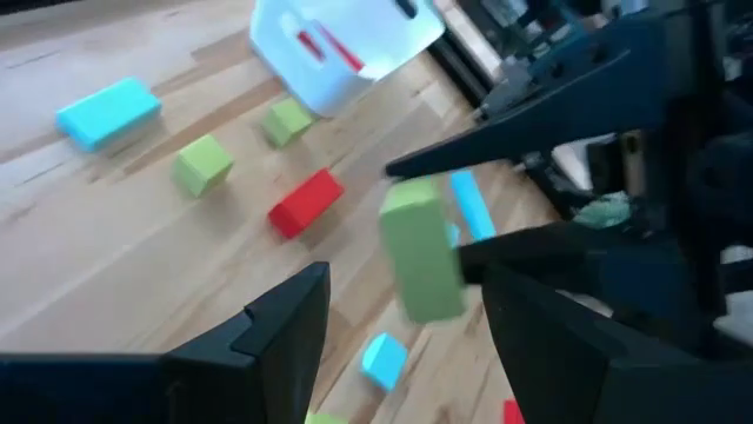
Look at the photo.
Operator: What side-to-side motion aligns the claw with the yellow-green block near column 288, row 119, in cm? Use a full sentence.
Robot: In the left-right direction, the yellow-green block near column 288, row 119 is displaced from the claw by 9.1cm left.
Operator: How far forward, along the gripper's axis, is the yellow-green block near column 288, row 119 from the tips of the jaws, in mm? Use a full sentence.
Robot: The yellow-green block near column 288, row 119 lies ahead of the gripper tips, along the gripper axis, by 248mm.
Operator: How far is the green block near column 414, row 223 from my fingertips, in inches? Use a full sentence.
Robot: The distance from the fingertips to the green block near column 414, row 223 is 0.7in.
